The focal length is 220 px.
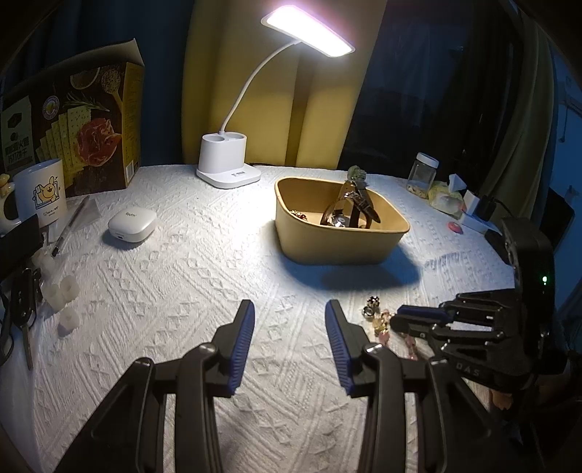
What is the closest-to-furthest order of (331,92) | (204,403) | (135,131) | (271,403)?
(204,403)
(271,403)
(135,131)
(331,92)

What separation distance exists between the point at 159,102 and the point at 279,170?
305 millimetres

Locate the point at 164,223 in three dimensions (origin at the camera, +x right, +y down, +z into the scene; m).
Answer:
(-0.155, -0.032, 0.248)

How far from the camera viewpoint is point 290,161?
1.662ft

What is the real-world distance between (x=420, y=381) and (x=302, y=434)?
0.322ft

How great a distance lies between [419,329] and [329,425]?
0.367ft

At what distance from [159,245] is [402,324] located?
0.263 meters

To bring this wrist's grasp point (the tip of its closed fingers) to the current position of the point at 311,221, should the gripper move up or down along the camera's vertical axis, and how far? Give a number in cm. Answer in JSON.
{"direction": "up", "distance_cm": 7.2}

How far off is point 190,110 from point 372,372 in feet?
1.627

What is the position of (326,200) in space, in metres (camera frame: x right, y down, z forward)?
(0.056, -0.069, 0.316)

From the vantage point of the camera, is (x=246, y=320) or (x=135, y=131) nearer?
(x=246, y=320)

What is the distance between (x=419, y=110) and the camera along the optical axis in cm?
51.8

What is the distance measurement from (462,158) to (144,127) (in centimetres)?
106.9

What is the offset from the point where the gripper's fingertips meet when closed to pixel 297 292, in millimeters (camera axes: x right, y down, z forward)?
(9, 7, 81)

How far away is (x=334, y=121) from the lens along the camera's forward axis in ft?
1.401

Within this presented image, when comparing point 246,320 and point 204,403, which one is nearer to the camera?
point 204,403

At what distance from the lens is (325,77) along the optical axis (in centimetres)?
35.6

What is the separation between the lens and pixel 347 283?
0.233m

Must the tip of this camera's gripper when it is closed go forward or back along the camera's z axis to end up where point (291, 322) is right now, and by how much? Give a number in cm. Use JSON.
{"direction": "forward", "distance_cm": 5.3}

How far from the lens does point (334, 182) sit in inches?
11.96

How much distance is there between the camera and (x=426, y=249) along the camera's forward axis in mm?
322

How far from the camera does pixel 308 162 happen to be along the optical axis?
1.657 ft

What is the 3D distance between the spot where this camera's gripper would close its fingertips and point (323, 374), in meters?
0.071

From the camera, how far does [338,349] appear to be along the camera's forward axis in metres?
0.088

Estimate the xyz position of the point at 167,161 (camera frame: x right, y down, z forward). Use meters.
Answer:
(-0.266, -0.193, 0.416)

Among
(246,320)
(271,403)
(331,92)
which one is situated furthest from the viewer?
(331,92)

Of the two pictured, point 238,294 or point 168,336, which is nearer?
point 168,336
